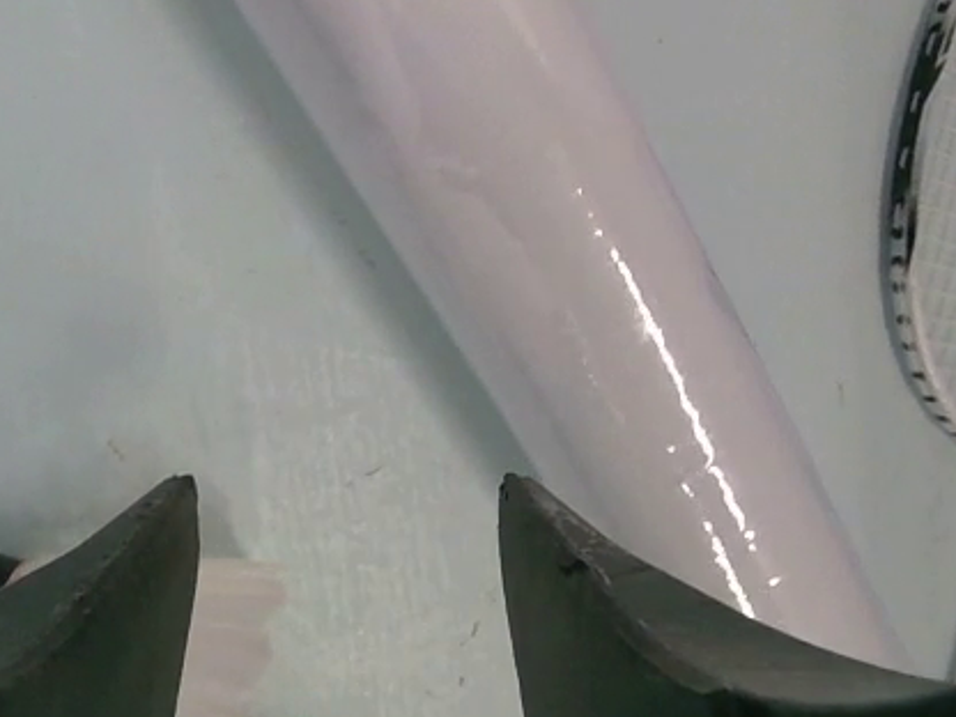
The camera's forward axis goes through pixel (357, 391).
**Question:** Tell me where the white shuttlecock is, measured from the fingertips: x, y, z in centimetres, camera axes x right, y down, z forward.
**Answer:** (-2.9, 3.5, 8.8)

